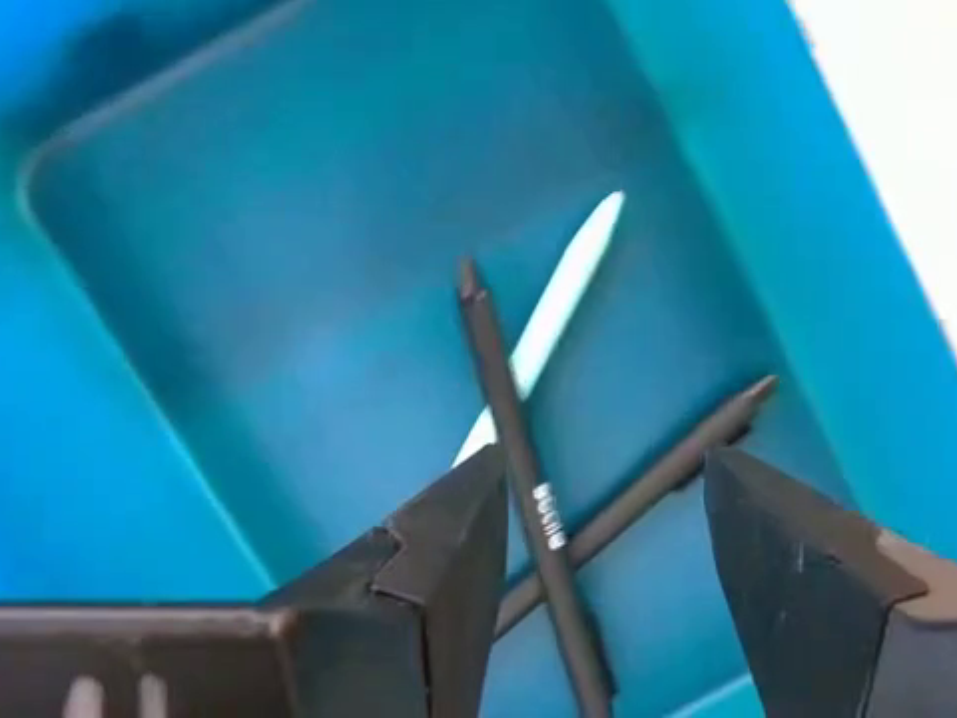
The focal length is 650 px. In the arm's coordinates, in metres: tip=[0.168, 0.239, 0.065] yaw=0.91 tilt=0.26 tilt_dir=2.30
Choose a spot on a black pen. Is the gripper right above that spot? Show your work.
Black pen: at (531, 489)
Going straight down, the gripper lands at: (583, 405)
Gap right in the picture ≈ -0.016 m
Gap up in the picture ≈ -0.022 m
Picture right, in the arm's axes = (cos(yaw), sin(yaw)) = (cos(0.91), sin(0.91)) = (0.614, 0.790)
Picture up, in the arm's axes = (-sin(yaw), cos(yaw)) = (-0.790, 0.614)
Move = gap right × picture right + gap up × picture up = -0.016 × (0.614, 0.790) + (-0.022) × (-0.790, 0.614) = (0.008, -0.026) m
Goal = tip + move = (0.168, 0.239) + (0.008, -0.026) = (0.176, 0.213) m
Length of the move = √(0.008² + (-0.026)²) = 0.027 m
Lined up (within 0.02 m)? 0.027 ≥ 0.02, so no
